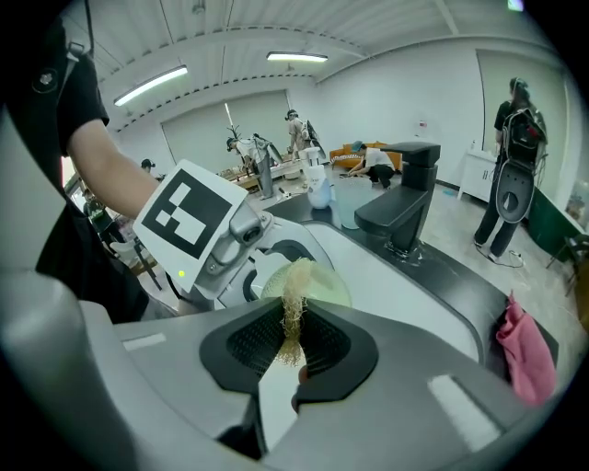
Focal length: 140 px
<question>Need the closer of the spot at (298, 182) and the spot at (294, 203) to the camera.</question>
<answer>spot at (294, 203)</answer>
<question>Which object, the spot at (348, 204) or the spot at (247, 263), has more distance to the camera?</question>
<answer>spot at (348, 204)</answer>
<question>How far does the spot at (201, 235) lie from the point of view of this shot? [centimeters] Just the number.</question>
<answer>9.4</answer>
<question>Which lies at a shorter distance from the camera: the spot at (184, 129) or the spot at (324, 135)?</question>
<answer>spot at (184, 129)</answer>
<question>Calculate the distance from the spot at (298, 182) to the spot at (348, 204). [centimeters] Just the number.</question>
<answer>331.5</answer>
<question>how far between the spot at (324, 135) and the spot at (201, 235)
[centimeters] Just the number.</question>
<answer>508.4</answer>
